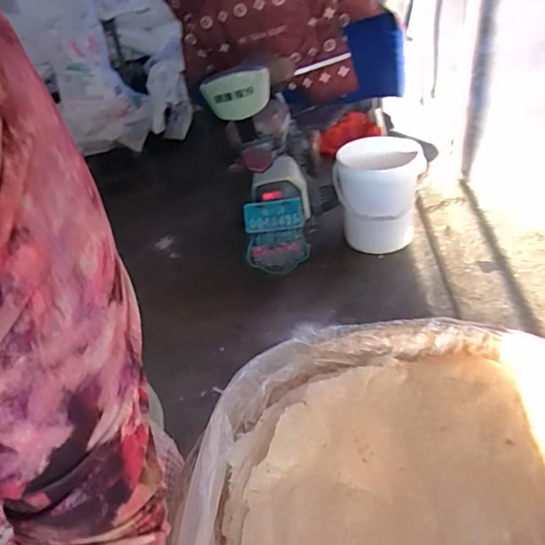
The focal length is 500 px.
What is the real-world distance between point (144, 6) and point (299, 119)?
1.176 metres

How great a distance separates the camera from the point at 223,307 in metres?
1.846

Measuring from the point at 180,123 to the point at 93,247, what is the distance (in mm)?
2377

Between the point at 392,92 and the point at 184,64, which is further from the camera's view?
the point at 184,64

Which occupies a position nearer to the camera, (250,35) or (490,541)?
(490,541)

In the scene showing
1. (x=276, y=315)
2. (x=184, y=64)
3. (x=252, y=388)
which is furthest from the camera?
(x=184, y=64)

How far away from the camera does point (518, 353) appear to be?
77.5 cm

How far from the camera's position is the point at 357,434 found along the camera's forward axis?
2.275 ft

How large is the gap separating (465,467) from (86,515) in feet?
1.771

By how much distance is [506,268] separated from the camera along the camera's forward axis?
1713mm

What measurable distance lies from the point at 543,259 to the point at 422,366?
1167 mm

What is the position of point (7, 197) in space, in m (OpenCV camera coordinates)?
(-0.091, -0.026, 0.172)

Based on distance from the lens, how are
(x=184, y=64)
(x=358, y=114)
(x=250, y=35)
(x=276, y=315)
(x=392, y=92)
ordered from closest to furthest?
(x=276, y=315), (x=392, y=92), (x=250, y=35), (x=184, y=64), (x=358, y=114)

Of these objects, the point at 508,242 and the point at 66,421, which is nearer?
the point at 66,421

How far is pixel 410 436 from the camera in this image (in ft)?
2.303

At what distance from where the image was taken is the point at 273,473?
0.643m

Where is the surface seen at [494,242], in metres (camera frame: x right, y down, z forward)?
(0.816, -0.110, 1.850)

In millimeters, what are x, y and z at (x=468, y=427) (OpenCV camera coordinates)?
(274, 216, 704)

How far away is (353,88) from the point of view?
2.056 m

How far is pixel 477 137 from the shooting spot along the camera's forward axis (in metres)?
2.444

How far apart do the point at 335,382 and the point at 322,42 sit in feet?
5.813

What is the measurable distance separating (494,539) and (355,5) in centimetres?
203.5

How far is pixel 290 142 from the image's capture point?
1.884 meters
